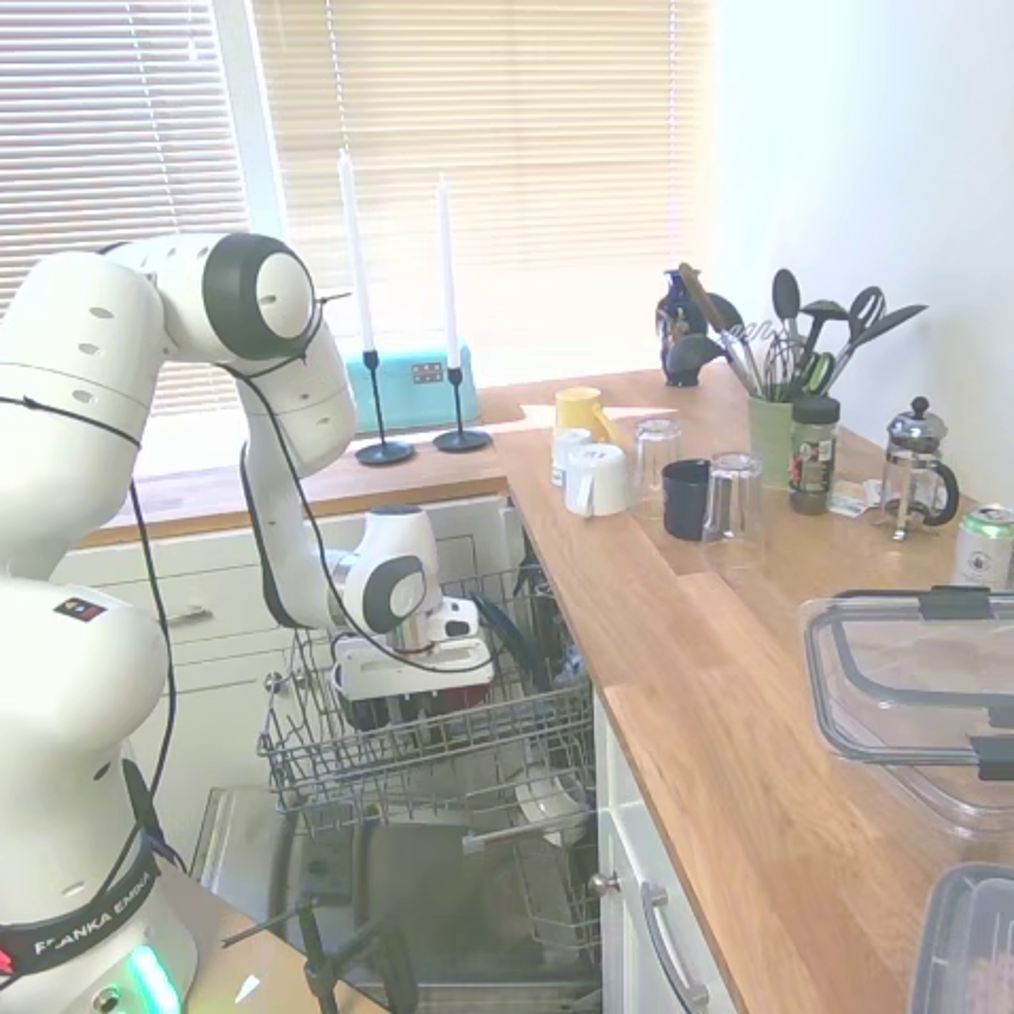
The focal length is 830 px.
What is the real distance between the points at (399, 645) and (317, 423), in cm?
35.0
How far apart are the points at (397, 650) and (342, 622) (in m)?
0.134
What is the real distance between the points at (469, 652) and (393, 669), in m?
0.101
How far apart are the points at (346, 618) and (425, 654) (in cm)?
17.0
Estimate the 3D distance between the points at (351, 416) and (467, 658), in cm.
39.2
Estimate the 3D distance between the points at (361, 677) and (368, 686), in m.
0.015
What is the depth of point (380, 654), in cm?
107.6
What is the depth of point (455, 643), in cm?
107.5
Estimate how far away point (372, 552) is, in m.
0.962
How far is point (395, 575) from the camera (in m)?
0.946
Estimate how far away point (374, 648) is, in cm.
107.2
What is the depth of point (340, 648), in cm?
108.2
